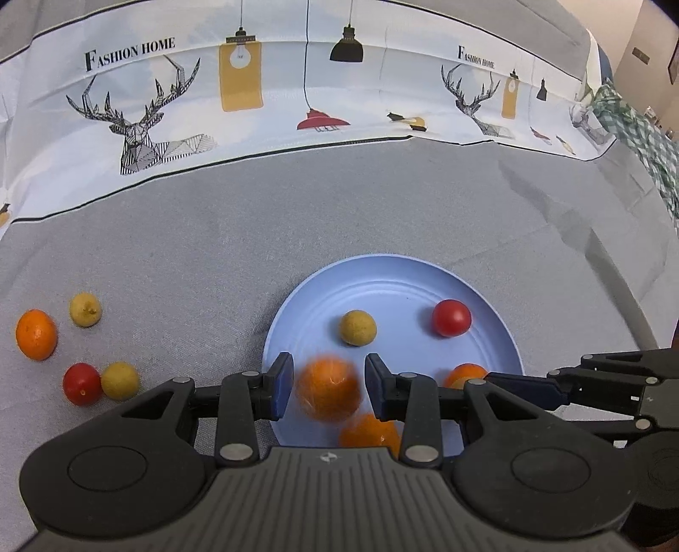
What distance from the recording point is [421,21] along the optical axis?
0.393 m

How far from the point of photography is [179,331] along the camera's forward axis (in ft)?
0.704

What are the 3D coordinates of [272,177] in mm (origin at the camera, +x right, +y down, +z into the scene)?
(-64, -115, 324)

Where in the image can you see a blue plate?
(390, 276)

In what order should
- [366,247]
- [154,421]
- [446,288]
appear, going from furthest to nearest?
[366,247] → [446,288] → [154,421]

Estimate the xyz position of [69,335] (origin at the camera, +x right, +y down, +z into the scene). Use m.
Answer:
(-0.210, 0.041, 0.186)

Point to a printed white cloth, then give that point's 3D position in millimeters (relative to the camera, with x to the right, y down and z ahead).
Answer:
(297, 85), at (-53, -304, 414)

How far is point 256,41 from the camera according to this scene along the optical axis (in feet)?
1.110

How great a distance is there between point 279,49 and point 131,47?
0.214 m

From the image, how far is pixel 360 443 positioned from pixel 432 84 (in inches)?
23.79

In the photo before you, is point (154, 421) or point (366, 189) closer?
point (154, 421)

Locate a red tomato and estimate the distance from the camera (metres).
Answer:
[81,384], 0.152 metres

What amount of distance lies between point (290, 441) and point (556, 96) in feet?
3.520

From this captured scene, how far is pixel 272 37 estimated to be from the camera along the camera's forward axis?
0.343 meters

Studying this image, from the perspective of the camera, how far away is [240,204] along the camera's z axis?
29.5cm

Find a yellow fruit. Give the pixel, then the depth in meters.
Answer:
(357, 326), 0.220 meters

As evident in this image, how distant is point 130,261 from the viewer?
236 mm

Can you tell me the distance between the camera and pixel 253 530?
39mm

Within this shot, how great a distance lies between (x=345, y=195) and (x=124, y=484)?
31.9cm

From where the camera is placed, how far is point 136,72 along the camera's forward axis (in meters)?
0.290

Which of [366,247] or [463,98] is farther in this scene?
[463,98]
